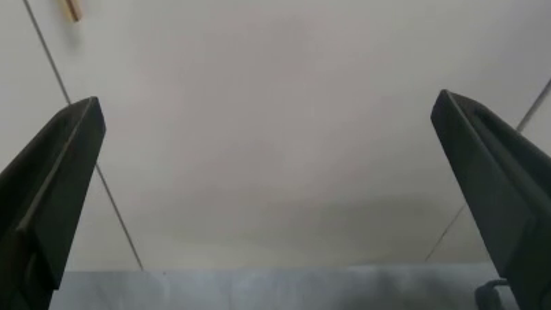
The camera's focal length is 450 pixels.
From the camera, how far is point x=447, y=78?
~358 millimetres
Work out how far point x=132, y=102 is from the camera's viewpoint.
~351 millimetres
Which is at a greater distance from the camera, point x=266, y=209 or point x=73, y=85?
Point x=266, y=209
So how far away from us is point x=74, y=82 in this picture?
~329 millimetres
